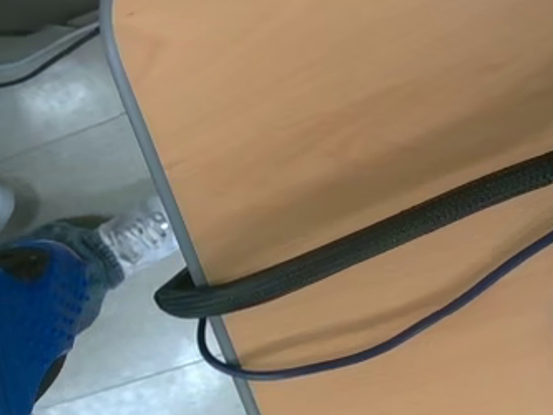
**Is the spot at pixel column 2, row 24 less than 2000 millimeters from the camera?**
Yes

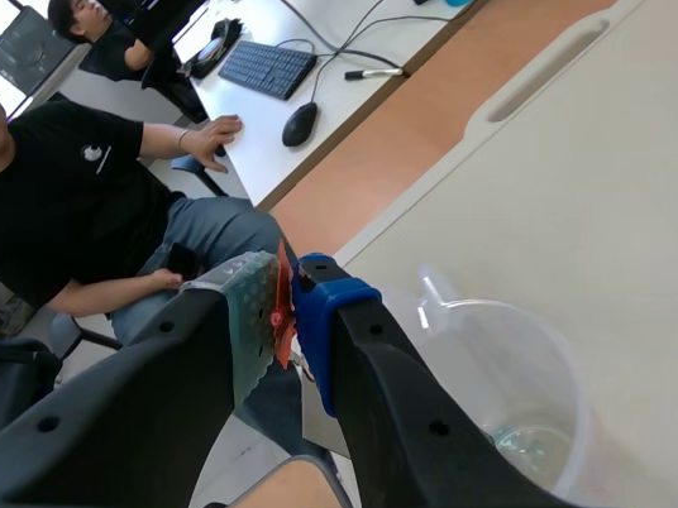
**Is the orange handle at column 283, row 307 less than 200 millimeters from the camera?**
Yes

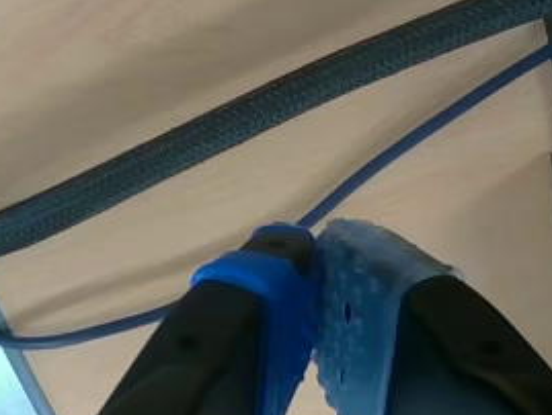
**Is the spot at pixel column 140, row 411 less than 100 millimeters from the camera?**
Yes

